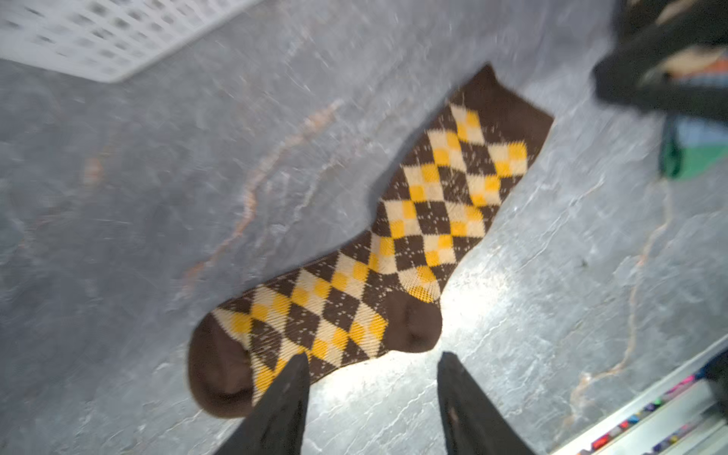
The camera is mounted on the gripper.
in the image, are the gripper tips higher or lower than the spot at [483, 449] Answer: Higher.
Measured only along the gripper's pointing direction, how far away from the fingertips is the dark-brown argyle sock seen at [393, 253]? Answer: 9.5 centimeters.
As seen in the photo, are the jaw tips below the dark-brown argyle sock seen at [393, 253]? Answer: Yes.
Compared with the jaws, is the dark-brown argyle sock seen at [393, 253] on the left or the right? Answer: Right.
